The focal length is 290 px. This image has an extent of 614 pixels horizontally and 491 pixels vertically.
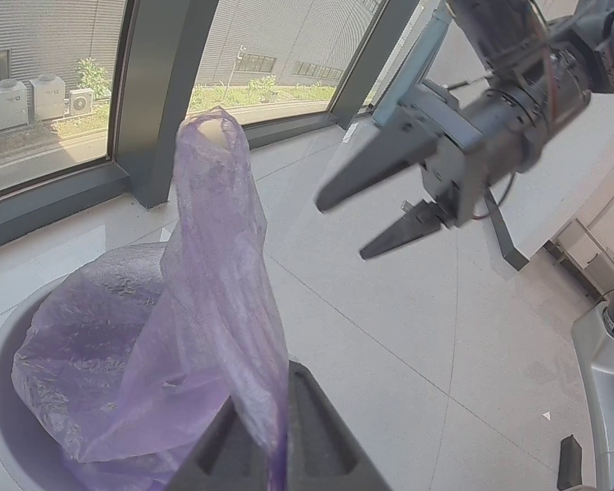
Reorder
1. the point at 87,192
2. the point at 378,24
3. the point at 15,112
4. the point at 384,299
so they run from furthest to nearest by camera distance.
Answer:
the point at 378,24
the point at 384,299
the point at 87,192
the point at 15,112

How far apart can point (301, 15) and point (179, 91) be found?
0.74 meters

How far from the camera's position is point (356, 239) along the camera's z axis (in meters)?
0.93

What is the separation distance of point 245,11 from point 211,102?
298mm

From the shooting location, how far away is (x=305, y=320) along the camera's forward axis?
617mm

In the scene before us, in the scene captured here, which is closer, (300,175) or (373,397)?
(373,397)

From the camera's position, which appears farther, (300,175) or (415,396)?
(300,175)

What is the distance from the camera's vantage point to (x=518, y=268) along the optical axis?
1.64 metres

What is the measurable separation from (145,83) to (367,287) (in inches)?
28.25

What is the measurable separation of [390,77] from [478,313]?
1.97m

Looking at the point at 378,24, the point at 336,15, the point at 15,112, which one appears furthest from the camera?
the point at 378,24

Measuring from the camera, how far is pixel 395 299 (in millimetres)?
812

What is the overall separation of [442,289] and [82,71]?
3.893 feet

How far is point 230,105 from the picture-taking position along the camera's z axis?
90.0 cm

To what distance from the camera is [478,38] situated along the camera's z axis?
0.15 metres

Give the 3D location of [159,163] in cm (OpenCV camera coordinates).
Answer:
(-30.0, -16.5, 52.6)

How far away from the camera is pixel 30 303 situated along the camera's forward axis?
0.18 meters

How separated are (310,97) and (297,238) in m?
0.95

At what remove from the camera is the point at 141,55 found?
40.1cm

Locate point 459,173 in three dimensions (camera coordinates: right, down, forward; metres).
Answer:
(0.088, -0.039, 0.153)

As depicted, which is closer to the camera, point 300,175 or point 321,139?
point 300,175

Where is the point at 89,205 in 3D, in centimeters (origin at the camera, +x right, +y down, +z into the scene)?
(-47.3, -8.0, 51.9)

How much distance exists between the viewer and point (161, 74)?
1.334 ft
